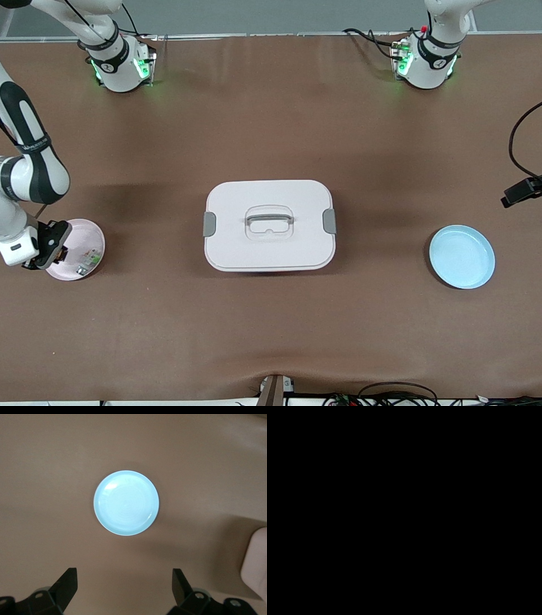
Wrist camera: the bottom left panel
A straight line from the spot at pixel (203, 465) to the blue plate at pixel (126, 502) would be 255 millimeters long.
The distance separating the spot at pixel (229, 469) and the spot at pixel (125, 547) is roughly 391 millimeters.
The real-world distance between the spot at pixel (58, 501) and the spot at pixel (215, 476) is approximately 470 millimeters.
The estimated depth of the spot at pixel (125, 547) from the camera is 496 millimeters.
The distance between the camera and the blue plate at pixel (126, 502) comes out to 474 millimeters.
